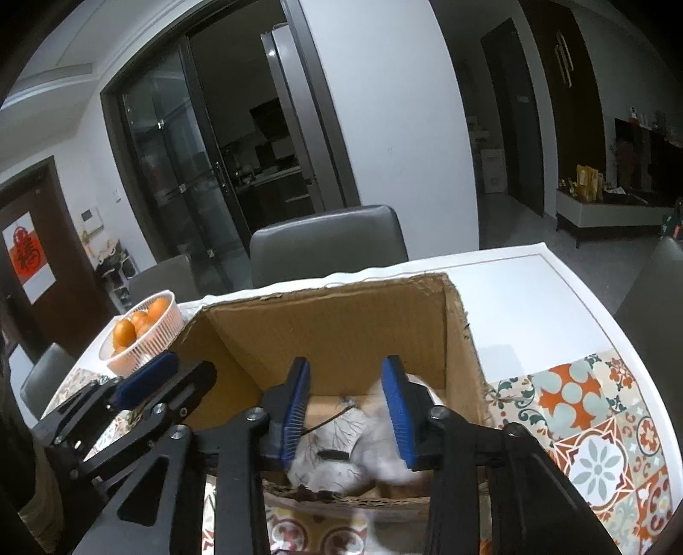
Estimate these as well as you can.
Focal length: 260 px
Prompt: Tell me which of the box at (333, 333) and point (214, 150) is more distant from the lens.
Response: point (214, 150)

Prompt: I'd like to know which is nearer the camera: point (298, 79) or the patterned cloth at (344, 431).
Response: the patterned cloth at (344, 431)

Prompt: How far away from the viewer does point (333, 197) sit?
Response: about 1379 mm

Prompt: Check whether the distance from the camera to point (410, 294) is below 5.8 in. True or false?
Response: false

